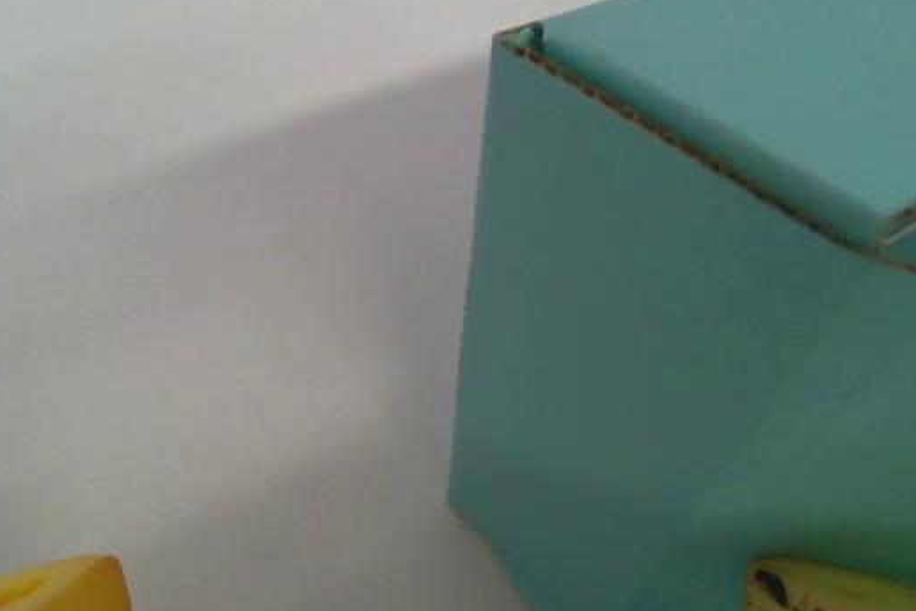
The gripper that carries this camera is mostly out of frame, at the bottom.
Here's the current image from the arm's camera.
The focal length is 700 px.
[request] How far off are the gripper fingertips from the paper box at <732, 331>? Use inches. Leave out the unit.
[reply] 2.1
